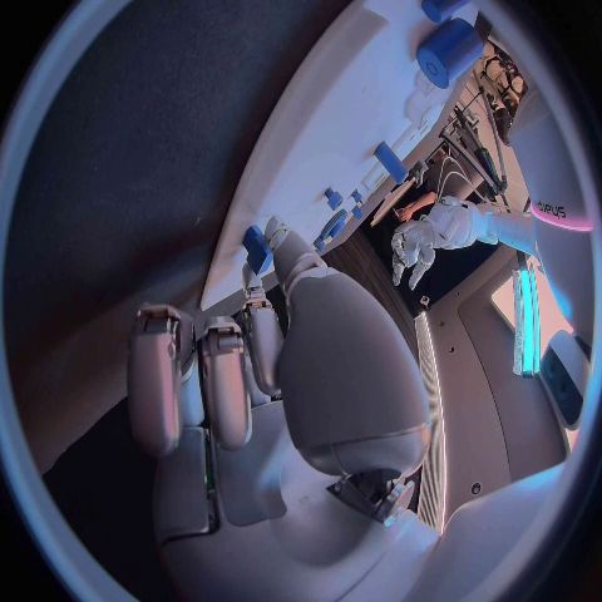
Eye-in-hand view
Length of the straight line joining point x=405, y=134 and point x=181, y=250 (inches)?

11.9

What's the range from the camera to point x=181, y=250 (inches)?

3.5

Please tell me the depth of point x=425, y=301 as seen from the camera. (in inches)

97.2

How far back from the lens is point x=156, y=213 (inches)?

2.2

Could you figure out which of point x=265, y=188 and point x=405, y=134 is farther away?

point x=405, y=134

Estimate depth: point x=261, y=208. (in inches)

3.6

